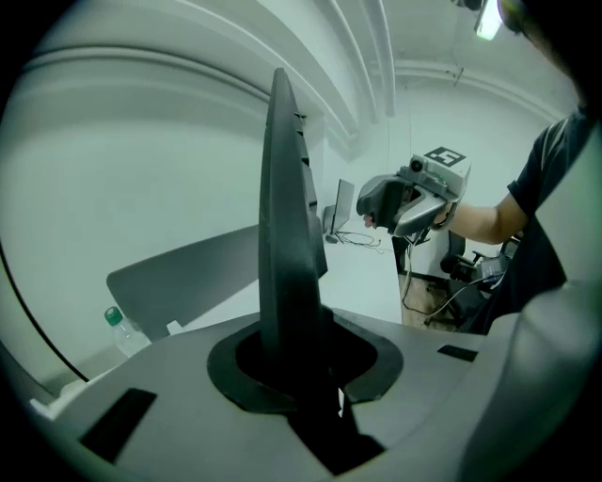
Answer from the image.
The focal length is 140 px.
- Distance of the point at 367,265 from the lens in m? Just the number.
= 0.70
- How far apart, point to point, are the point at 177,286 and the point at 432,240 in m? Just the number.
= 2.57
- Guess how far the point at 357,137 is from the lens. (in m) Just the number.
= 1.56
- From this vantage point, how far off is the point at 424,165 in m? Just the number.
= 0.15
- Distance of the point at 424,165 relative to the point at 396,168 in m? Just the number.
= 1.91
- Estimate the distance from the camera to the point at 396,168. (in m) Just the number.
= 1.51
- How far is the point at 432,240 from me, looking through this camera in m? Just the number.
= 1.59
